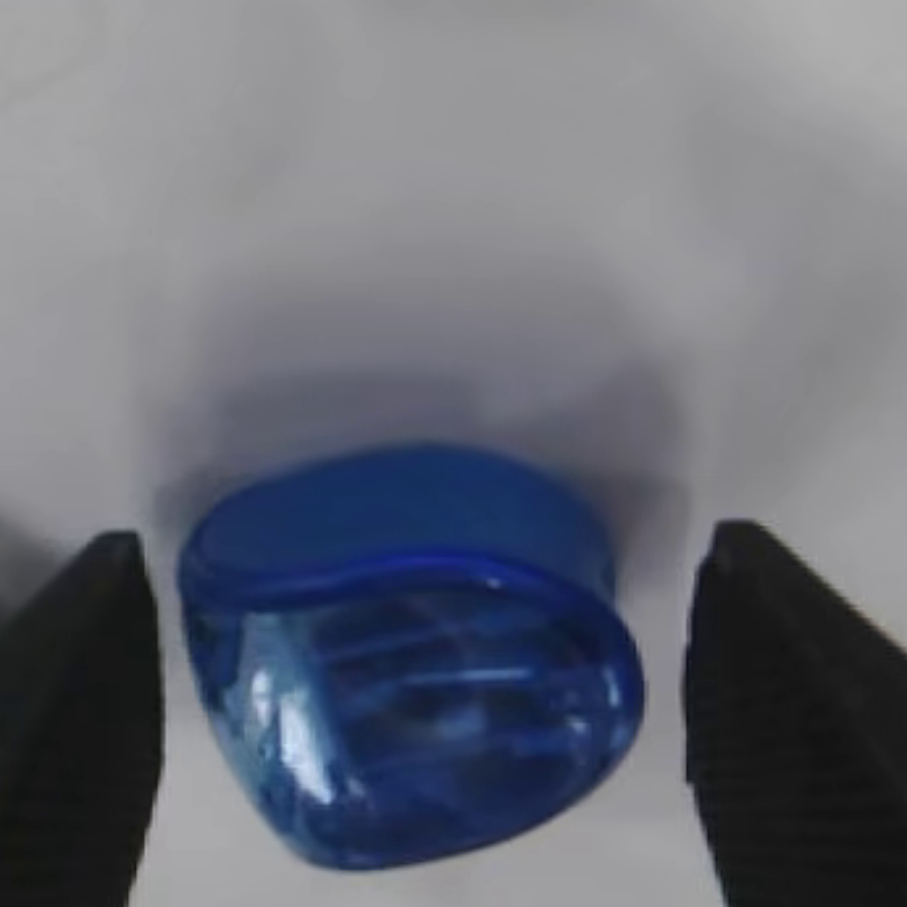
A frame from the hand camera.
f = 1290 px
The blue pencil sharpener located at (x=403, y=645) is approximately 1.4 inches in width.
In camera coordinates, the blue pencil sharpener located at (x=403, y=645) has a depth of 4.1 inches.
